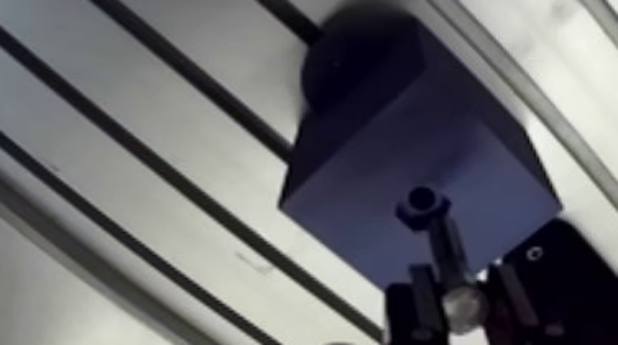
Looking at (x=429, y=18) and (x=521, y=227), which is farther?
(x=429, y=18)

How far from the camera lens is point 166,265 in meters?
0.342

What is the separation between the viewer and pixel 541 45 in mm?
257

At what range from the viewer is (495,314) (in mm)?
157

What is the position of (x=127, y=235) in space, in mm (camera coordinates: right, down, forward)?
(-100, 33, 335)

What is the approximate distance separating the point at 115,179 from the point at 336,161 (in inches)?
5.64

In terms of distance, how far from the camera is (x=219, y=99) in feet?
0.950

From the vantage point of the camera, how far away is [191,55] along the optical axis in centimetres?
27.5

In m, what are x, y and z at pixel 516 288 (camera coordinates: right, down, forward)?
(0.054, 0.030, 0.155)

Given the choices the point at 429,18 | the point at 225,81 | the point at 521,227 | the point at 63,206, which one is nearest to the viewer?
the point at 521,227

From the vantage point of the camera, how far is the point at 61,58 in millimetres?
281

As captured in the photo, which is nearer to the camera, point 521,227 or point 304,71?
point 521,227

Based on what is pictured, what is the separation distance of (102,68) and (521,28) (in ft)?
0.619

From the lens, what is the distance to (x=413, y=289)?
15.9cm

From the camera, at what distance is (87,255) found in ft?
1.099

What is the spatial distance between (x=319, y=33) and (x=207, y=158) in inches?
3.16

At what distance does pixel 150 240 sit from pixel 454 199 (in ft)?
0.572

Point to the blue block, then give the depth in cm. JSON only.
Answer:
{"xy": [378, 127], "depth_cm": 21.0}
